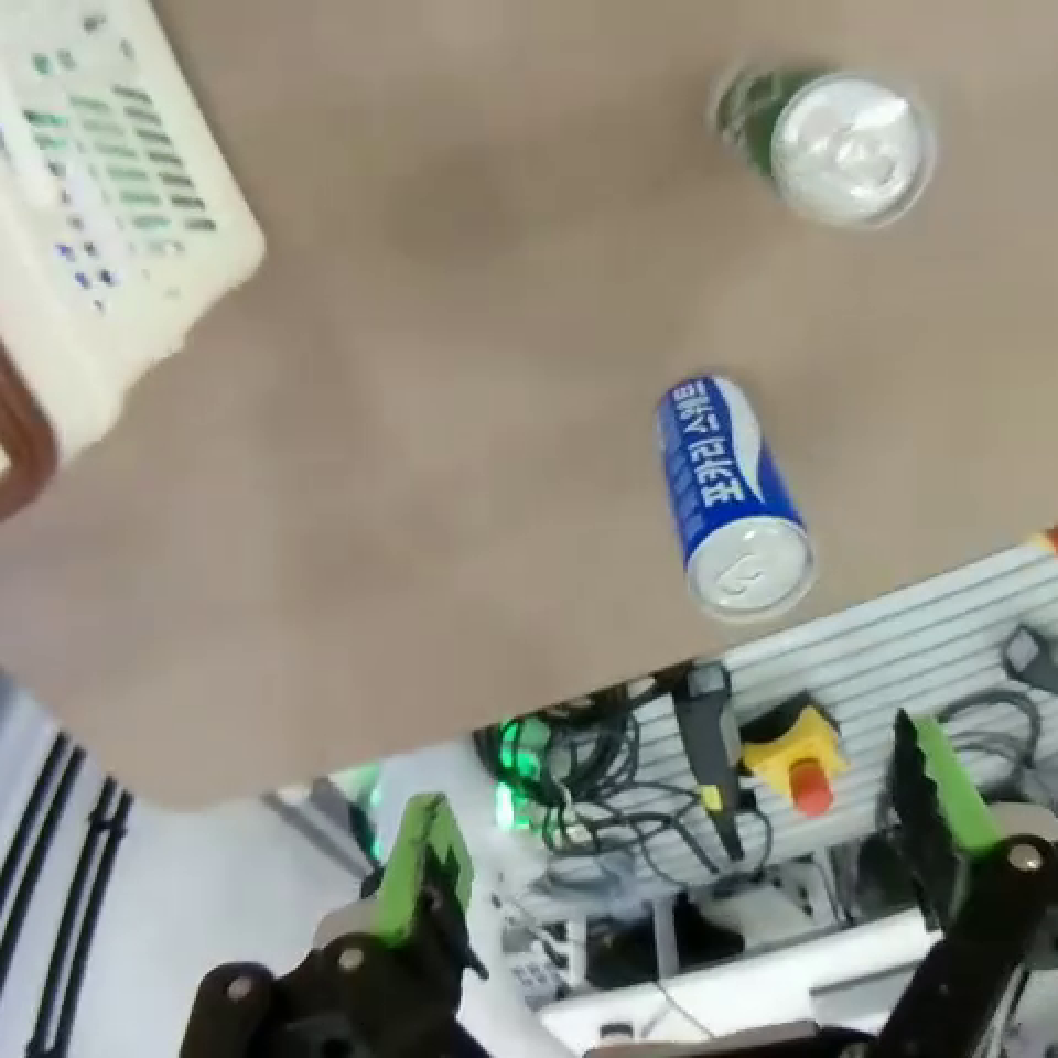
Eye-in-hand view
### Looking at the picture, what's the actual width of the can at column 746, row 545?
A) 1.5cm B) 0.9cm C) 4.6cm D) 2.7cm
C) 4.6cm

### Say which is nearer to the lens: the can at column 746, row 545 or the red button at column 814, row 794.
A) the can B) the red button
A) the can

